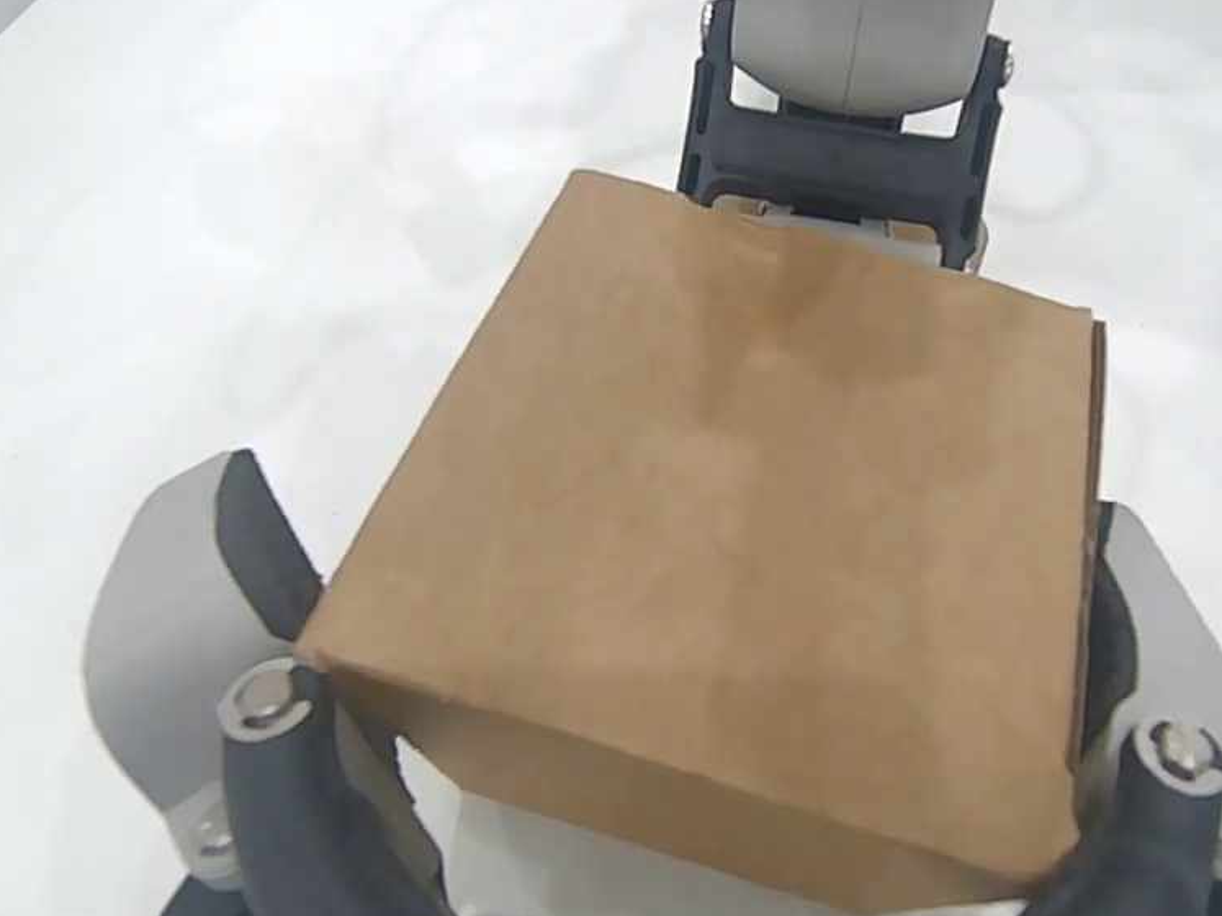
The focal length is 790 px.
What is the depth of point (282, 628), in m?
0.091
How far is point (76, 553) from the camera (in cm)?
16.4
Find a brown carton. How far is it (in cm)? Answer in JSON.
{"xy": [743, 550], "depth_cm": 8.7}
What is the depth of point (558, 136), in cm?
24.2
